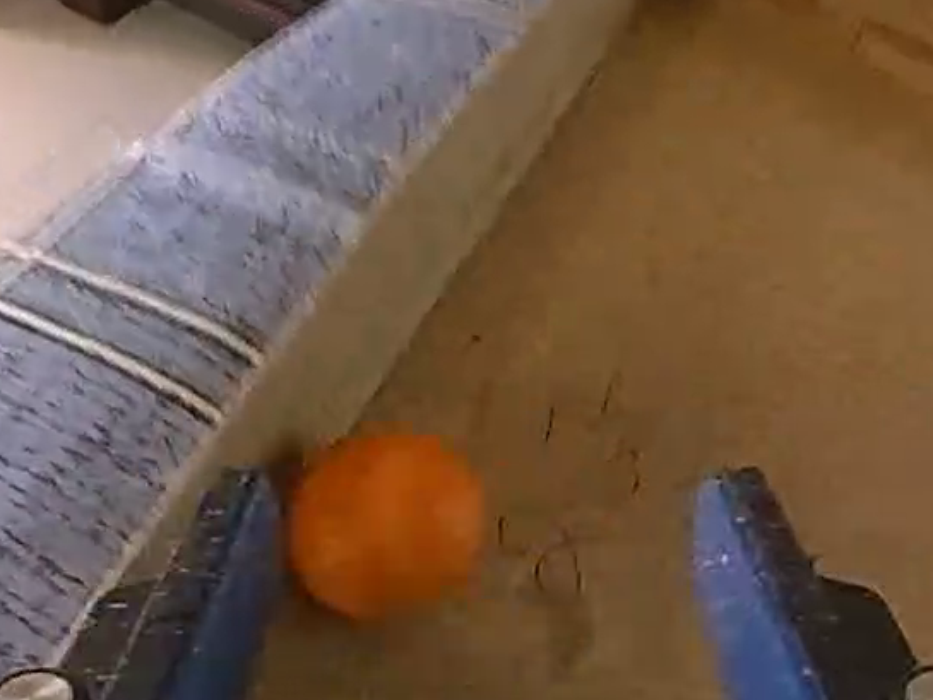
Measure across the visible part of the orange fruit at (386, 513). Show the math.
Physical size ≈ 3.0 cm
Edges: (386, 430), (386, 616)
Size in pixels = 616 - 430 = 186 px
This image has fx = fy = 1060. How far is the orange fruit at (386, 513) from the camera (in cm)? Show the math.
Distance = focal length · physical size / size in pixels = 1060 · 3.0 / 186 = 17.1 cm
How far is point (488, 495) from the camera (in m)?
0.190
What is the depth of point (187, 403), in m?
0.188
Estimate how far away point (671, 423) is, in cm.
20.9
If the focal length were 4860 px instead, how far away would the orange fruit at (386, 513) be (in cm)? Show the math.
Distance = focal length · physical size / size in pixels = 4860 · 3.0 / 186 = 78.4 cm
